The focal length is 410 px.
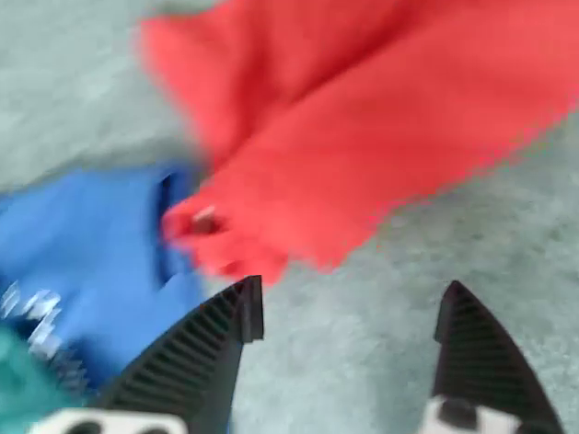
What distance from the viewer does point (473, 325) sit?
4.13 inches

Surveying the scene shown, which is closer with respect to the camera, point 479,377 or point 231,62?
point 479,377

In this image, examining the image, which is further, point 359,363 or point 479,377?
point 359,363

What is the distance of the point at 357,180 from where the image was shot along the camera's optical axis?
0.194 meters

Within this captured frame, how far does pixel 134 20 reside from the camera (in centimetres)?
19.3

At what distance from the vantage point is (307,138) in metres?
0.190

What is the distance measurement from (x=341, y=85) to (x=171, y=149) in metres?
0.087

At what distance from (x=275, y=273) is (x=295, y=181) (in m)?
0.050

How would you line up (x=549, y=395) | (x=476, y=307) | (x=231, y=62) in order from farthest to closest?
(x=549, y=395) > (x=231, y=62) > (x=476, y=307)

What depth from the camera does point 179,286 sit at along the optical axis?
217 mm

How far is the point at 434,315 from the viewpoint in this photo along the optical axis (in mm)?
218

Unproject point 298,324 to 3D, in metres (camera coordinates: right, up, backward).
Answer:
(0.005, -0.058, -0.224)

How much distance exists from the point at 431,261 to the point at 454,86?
0.085m

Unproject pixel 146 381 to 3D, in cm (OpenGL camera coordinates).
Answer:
(-3.0, -3.4, -8.7)

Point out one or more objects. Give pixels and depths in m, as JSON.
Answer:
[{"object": "bright blue shirt", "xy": [75, 245], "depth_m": 0.198}]

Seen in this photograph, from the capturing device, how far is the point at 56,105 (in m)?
0.203

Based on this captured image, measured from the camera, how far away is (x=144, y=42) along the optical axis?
0.188 m

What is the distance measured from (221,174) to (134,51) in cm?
7.1
